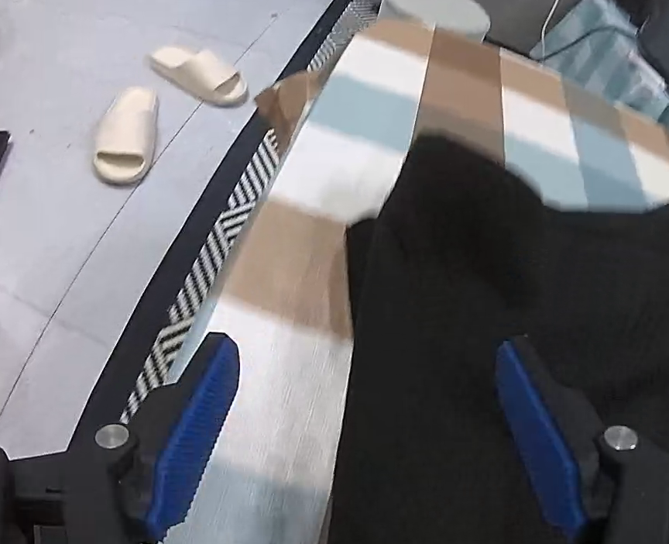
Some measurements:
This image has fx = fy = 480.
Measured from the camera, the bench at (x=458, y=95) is 32.0cm away.
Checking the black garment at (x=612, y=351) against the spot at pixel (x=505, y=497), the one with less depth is the spot at pixel (x=505, y=497).
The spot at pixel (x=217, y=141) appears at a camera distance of 88.9cm.
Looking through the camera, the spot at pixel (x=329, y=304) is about 21.2cm away.
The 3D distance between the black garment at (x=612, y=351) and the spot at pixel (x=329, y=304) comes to 13.7cm.
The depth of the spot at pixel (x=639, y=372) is 19.4cm.
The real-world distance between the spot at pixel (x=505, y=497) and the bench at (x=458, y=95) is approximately 27.0cm.
